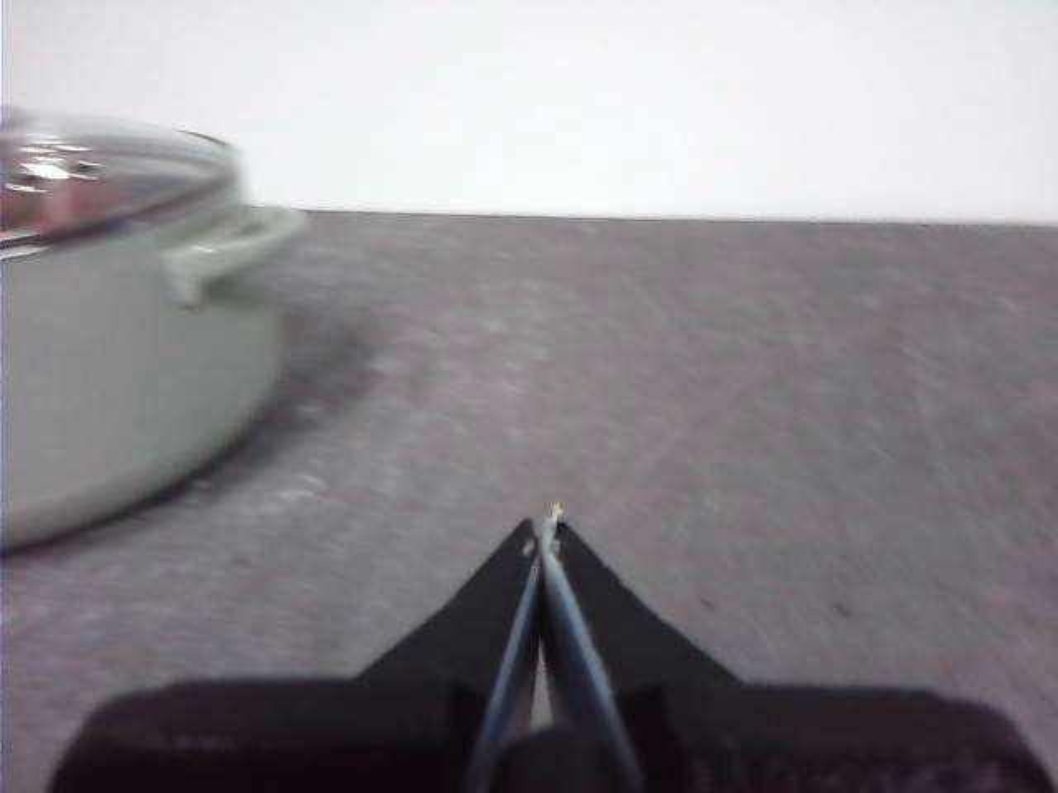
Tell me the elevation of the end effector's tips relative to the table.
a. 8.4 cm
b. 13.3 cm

b

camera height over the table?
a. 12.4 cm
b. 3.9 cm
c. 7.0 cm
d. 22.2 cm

d

